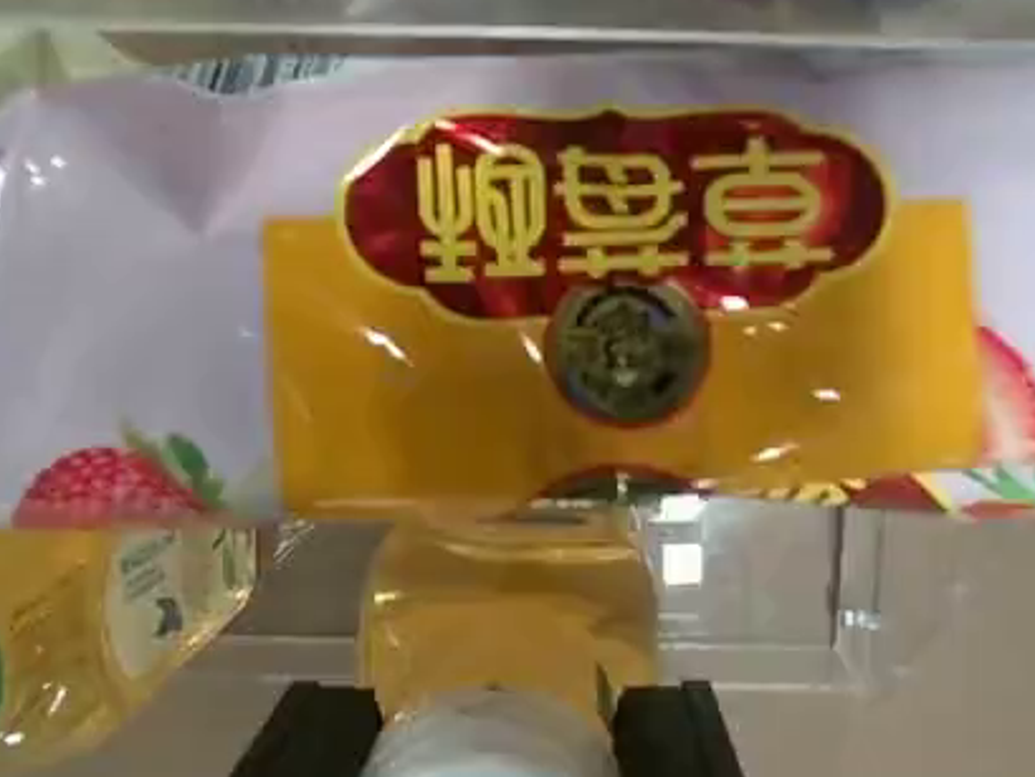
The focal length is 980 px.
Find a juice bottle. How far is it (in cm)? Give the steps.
Pixel: (502, 752)
Edge pixels: (374, 748), (616, 768)
Size in pixels = √((616 - 374)² + (768 - 748)²) = 243 px
Physical size ≈ 3.0 cm
Depth = focal length · physical size / size in pixels = 980 · 3.0 / 243 = 12.1 cm
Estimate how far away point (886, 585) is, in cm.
29.9
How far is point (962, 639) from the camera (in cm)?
30.2
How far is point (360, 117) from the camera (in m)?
0.115
